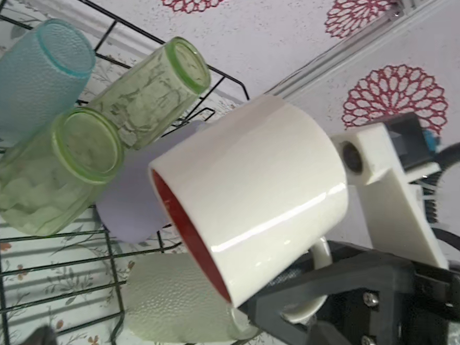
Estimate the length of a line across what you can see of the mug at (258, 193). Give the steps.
Real span ≈ 7.8 cm
Edges: (211, 123), (300, 255)
Span in pixels = sqrt((300 - 211)^2 + (255 - 123)^2) = 159 px
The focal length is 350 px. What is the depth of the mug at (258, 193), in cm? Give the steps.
Depth = focal length * real span / span in pixels = 350 * 7.8 / 159 = 17.2 cm
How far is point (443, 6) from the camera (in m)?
0.75
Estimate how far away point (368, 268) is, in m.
0.19
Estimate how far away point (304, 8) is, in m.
0.71
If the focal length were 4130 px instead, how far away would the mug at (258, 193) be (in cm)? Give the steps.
Depth = focal length * real span / span in pixels = 4130 * 7.8 / 159 = 202.6 cm
